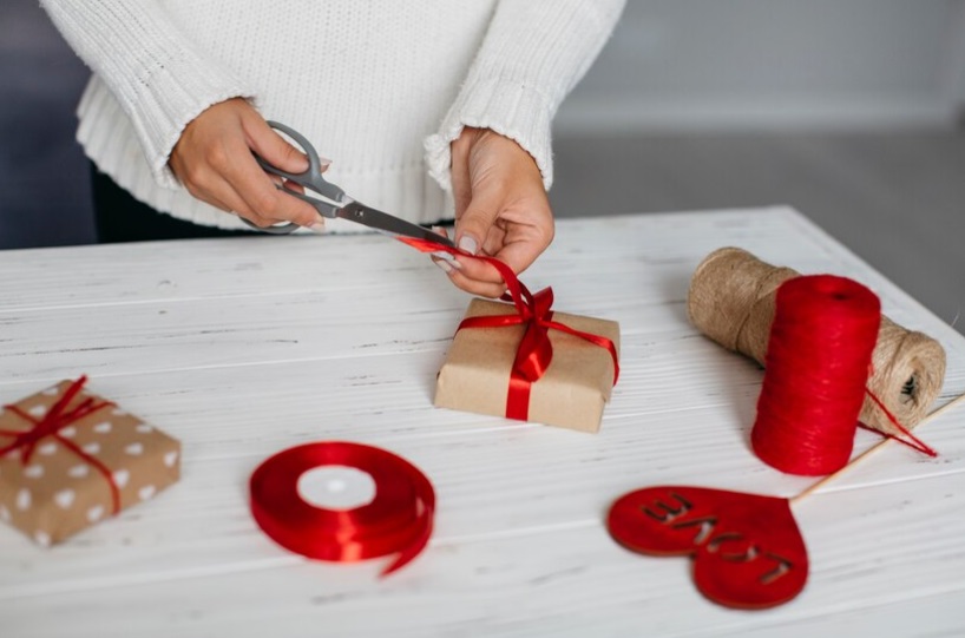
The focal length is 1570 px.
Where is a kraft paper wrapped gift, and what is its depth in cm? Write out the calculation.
Location: (551, 393)
Edges: (442, 364), (612, 376)
Size in the image = √((612 − 442)² + (376 − 364)²) = 170 px
Real size ≈ 10.6 cm
Distance = focal length × real size ÷ size in the image = 1570 × 10.6 ÷ 170 = 97.9 cm
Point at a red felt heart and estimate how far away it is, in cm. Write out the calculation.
Location: (717, 539)
Edges: (614, 504), (807, 572)
Size in the image = √((807 − 614)² + (572 − 504)²) = 205 px
Real size ≈ 11.6 cm
Distance = focal length × real size ÷ size in the image = 1570 × 11.6 ÷ 205 = 88.8 cm
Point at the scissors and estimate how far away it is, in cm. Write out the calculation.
Location: (336, 199)
Edges: (256, 159), (447, 256)
Size in the image = √((447 − 256)² + (256 − 159)²) = 214 px
Real size ≈ 14.7 cm
Distance = focal length × real size ÷ size in the image = 1570 × 14.7 ÷ 214 = 107.8 cm
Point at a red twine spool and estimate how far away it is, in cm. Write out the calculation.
Location: (816, 374)
Edges: (795, 473), (835, 277)
Size in the image = √((835 − 795)² + (473 − 277)²) = 200 px
Real size ≈ 11.9 cm
Distance = focal length × real size ÷ size in the image = 1570 × 11.9 ÷ 200 = 93.4 cm
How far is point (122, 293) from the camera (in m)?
1.112
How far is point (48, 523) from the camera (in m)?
0.846
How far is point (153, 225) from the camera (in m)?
1.271
